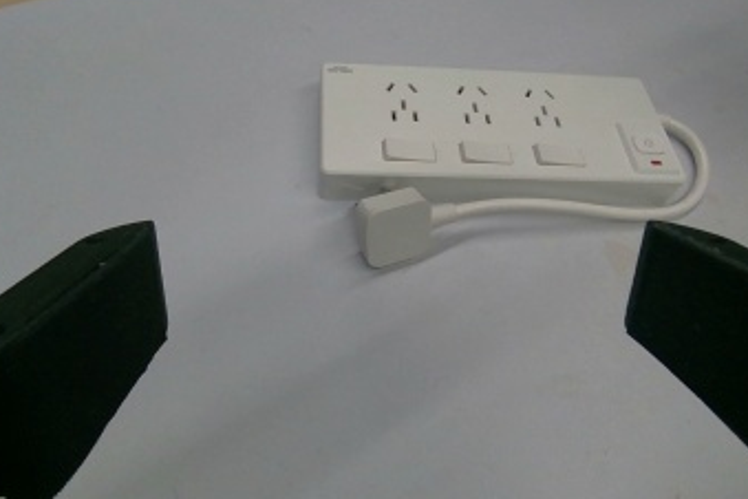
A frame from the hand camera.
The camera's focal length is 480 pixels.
### Looking at the plug near (393, 213), how wide is it? No need to be exact. Use a full sentence.
The plug near (393, 213) is roughly 4 centimeters across.

### Give me the range from the camera to the plug near (393, 213). No need to be exact. Use a full sentence.
The range from the camera to the plug near (393, 213) is 23 centimeters.

